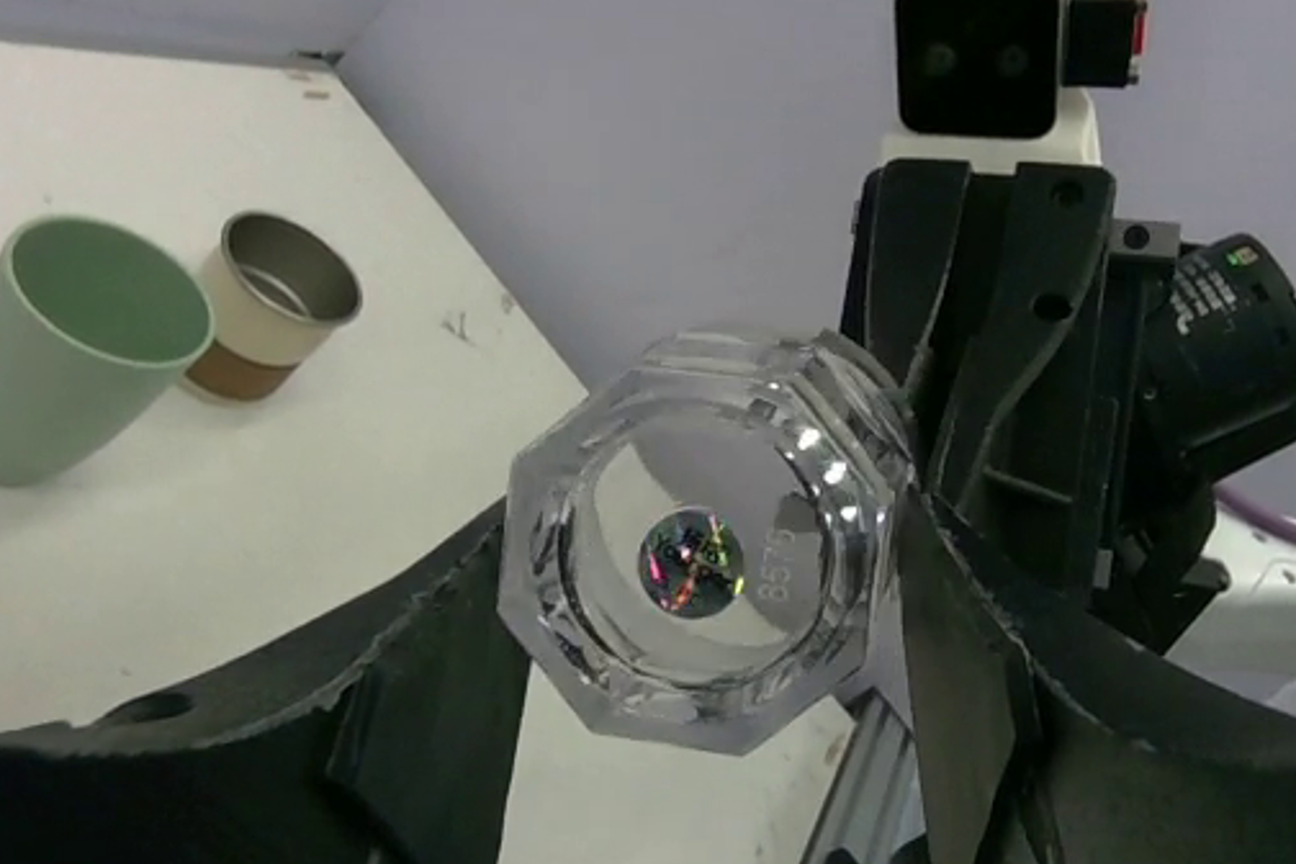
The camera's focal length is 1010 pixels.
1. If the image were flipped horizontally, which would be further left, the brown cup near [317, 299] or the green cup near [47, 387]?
the brown cup
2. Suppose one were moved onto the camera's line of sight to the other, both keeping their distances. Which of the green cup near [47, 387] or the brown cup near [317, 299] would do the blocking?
the green cup
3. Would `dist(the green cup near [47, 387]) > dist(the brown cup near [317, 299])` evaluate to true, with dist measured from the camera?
no
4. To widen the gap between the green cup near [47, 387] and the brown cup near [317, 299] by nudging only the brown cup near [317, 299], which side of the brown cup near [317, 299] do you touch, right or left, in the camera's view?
left
